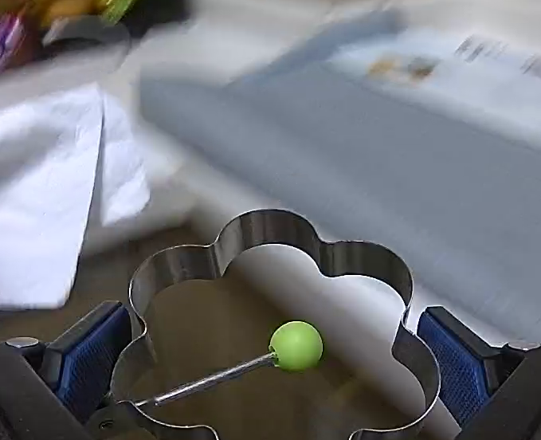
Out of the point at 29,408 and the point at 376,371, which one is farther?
the point at 376,371

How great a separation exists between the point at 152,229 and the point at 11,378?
0.354 m

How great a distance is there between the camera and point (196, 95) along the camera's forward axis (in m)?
0.431

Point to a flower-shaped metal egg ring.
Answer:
(281, 335)

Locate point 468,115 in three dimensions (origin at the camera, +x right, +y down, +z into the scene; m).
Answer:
(0.157, -0.081, 0.449)

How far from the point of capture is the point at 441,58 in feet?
1.875

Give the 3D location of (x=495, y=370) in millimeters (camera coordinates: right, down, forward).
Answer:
(40, 27, 99)

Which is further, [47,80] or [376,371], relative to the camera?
[47,80]

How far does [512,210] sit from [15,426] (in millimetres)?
309

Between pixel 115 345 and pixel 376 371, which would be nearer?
pixel 115 345

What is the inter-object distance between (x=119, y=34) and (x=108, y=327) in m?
0.683

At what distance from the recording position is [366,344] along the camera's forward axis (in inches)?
11.01

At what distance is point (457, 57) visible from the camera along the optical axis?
574mm

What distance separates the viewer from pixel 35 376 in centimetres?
8.3

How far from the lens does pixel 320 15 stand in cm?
58.3

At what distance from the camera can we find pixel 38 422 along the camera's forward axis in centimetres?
7.1

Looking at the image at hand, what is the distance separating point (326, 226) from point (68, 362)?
21.6 centimetres

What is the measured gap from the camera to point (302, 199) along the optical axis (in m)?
0.321
